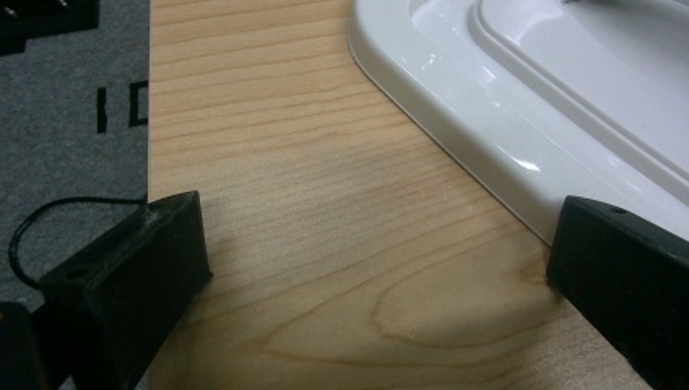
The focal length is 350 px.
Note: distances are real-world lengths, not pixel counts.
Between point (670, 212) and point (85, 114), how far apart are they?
1.112 metres

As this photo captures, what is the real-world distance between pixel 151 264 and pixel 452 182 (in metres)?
0.085

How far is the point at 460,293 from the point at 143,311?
76 millimetres

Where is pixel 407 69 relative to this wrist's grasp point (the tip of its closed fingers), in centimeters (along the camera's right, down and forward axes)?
(1.1, -4.9, 0.1)

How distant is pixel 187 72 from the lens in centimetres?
12.9

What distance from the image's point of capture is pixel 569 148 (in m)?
0.115

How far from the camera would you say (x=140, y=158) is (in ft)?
2.734

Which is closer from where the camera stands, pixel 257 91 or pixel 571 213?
pixel 571 213

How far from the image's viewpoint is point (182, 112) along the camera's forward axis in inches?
4.78

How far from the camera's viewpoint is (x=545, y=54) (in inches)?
5.18

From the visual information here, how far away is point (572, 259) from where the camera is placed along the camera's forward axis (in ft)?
0.255

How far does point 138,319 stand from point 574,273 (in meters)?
0.089

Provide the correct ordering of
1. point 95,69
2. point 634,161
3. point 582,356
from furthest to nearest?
point 95,69
point 634,161
point 582,356

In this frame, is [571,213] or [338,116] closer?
[571,213]

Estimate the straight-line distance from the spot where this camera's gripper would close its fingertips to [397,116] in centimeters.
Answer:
3.7

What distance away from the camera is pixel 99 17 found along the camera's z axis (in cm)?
103.7

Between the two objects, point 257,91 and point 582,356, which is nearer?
point 582,356

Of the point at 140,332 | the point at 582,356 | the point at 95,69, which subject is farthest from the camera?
the point at 95,69

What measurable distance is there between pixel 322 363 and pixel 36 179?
101.1cm

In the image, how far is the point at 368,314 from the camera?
9.4 centimetres

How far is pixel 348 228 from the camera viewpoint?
10.4 cm

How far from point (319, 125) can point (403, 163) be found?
0.031 metres

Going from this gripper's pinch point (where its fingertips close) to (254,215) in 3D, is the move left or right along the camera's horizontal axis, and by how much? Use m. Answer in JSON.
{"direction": "left", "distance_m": 0.037}

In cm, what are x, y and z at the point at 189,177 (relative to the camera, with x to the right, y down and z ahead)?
(-4.9, -0.6, 11.1)

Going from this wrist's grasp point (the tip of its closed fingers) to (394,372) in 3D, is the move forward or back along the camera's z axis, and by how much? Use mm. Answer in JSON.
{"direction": "back", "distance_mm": 25}

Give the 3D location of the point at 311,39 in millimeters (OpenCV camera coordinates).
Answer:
(-13, -60, 137)

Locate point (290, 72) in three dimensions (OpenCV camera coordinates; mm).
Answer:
(-20, -45, 129)
